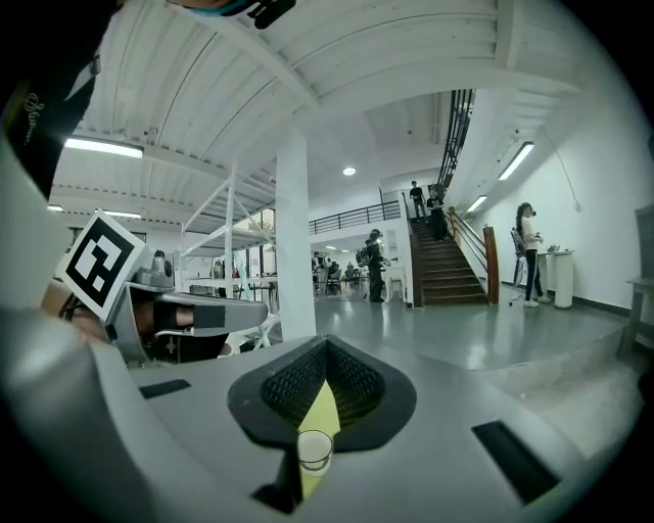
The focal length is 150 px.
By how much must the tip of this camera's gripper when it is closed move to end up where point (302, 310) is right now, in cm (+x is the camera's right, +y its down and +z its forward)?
(-20.3, 41.5, 124.4)

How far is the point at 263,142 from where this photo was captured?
172.5cm

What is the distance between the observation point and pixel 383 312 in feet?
8.205

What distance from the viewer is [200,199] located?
2.857 meters

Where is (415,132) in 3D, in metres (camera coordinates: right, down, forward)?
(3.259, -4.620, 4.215)

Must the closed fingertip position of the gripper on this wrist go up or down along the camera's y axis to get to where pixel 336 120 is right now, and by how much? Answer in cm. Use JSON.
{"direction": "up", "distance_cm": 149.3}

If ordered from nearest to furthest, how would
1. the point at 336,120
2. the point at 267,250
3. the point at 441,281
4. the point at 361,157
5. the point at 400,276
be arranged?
1. the point at 336,120
2. the point at 441,281
3. the point at 400,276
4. the point at 361,157
5. the point at 267,250

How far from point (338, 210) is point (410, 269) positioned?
5768 millimetres

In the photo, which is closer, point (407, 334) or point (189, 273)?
point (407, 334)

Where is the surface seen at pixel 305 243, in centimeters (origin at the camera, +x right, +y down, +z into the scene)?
(-19.9, -14.1, 143.7)

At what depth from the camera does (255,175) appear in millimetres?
5565

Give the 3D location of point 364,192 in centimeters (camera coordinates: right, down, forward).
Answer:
(189.0, -327.7, 718.5)

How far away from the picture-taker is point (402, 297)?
10.535 ft

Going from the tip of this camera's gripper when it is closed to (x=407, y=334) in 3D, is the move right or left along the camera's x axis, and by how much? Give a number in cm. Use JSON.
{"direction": "right", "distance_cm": 94.3}

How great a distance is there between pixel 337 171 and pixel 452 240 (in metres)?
5.359

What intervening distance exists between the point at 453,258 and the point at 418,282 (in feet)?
5.019

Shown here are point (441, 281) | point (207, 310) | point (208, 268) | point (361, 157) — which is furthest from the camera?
point (361, 157)

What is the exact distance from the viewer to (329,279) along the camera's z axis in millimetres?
5459

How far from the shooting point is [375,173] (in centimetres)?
622.3

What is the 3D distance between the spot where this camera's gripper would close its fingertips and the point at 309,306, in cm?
136.1

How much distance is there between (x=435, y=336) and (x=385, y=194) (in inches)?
284.02

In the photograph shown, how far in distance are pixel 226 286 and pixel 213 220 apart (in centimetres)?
140.1

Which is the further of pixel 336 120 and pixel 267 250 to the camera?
pixel 267 250

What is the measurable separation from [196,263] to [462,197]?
8405mm

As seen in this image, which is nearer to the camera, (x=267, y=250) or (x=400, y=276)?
(x=400, y=276)

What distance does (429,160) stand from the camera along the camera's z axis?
5.013 m

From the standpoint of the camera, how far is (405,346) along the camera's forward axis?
1310 mm
